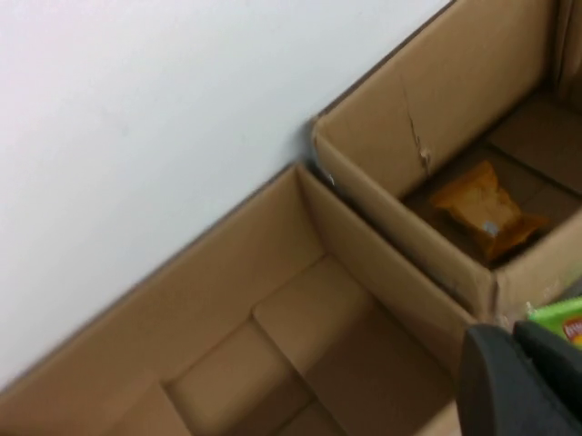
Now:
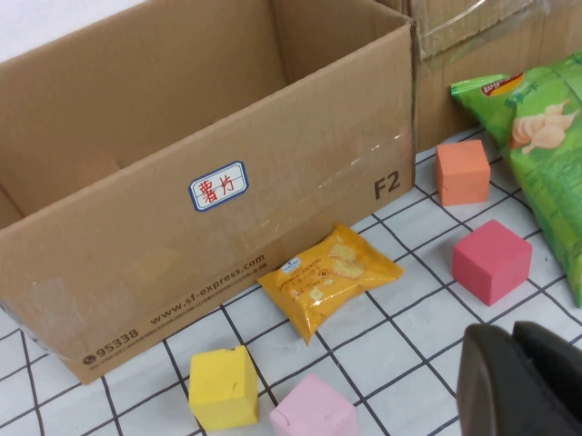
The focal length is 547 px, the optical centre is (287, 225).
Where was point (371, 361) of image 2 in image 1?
out of view
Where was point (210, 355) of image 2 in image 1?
out of view
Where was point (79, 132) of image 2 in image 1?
[122, 383]
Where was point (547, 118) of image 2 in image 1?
out of view
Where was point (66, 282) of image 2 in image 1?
out of view
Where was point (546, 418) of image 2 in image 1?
on the gripper
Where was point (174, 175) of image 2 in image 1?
out of view
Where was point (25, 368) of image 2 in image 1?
out of view
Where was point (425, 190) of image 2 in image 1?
hidden
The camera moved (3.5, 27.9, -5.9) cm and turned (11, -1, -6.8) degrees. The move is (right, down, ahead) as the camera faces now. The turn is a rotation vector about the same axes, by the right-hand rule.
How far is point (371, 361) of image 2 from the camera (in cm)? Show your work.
In image 1: out of view, so can't triangulate
Depth ~ 35.8 cm
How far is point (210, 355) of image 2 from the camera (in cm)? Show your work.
In image 1: out of view, so can't triangulate
Depth ~ 34.2 cm
